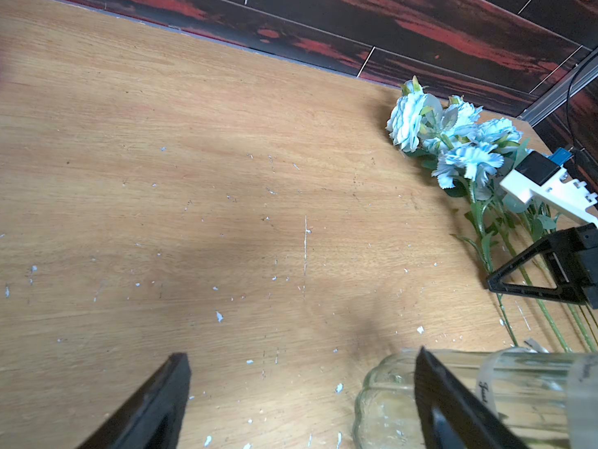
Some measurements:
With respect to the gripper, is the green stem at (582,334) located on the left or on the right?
Right

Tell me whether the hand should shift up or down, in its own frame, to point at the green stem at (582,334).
Down

